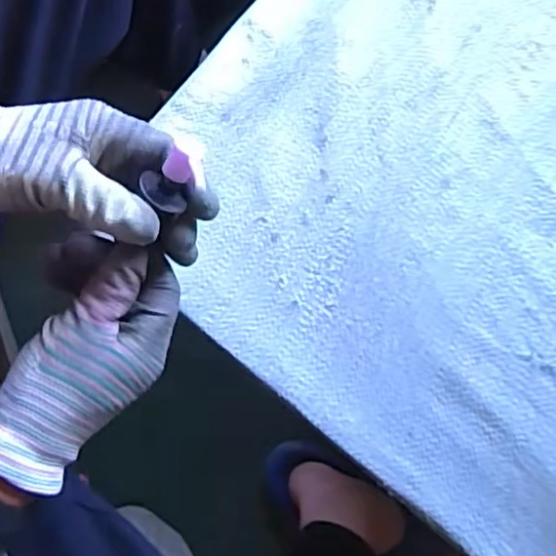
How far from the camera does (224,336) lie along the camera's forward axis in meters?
0.445

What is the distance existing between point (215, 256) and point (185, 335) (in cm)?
49.4

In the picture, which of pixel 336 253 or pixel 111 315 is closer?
pixel 111 315

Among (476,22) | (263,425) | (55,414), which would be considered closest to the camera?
(55,414)

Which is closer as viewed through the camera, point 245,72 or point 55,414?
point 55,414

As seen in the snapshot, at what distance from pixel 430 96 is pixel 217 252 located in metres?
0.209

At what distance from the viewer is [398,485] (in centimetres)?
46.2

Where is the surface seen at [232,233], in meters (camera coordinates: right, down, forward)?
(-0.035, -0.035, 0.450)

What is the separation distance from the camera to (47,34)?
1.355 feet

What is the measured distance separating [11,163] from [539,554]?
416mm

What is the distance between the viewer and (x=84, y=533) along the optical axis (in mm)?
436

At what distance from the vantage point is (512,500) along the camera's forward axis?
0.478 metres

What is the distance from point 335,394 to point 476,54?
286 mm

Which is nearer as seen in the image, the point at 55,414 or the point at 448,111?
the point at 55,414

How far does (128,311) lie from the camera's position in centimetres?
35.0

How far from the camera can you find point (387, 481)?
0.462m

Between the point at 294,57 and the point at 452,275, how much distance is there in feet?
0.651

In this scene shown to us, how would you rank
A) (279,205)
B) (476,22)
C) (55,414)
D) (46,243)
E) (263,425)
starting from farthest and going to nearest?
(263,425) > (46,243) > (476,22) > (279,205) > (55,414)

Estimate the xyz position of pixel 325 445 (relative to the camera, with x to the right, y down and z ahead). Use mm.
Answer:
(49, 200, 878)

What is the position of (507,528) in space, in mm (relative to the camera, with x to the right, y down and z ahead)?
(140, 151, 476)

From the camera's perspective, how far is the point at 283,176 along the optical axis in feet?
1.514

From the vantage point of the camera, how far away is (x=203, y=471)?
2.820 ft

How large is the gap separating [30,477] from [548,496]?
0.338 meters
